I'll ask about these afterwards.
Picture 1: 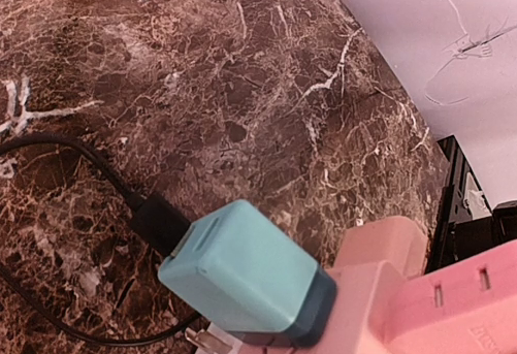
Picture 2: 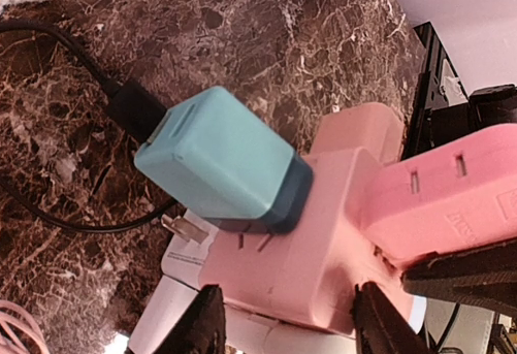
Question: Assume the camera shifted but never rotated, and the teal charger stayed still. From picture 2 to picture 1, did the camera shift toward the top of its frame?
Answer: yes

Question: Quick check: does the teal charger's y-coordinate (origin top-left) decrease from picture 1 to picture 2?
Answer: yes

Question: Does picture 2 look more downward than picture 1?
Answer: yes

